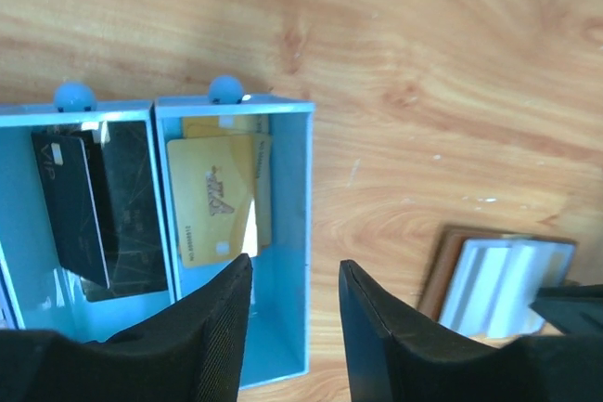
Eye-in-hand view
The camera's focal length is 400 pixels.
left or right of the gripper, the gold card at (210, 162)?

left

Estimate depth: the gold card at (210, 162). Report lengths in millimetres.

254

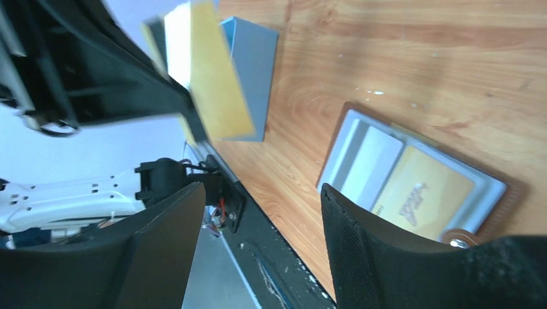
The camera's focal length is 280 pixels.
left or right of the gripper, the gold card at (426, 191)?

right

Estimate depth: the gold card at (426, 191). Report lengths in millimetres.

200

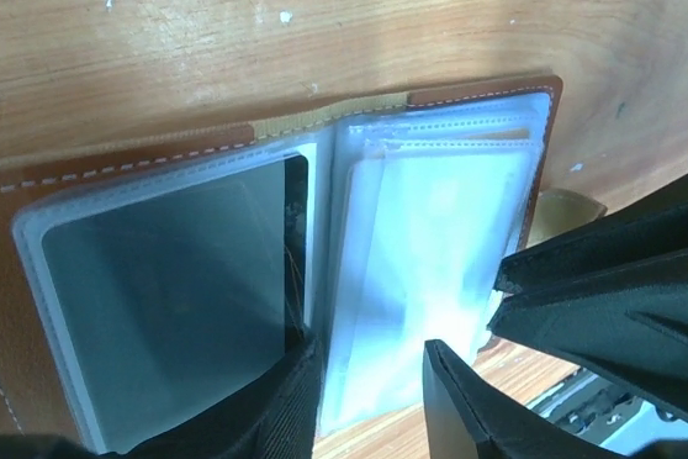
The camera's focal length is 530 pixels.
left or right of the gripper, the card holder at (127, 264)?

left

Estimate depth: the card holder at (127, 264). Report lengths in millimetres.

109

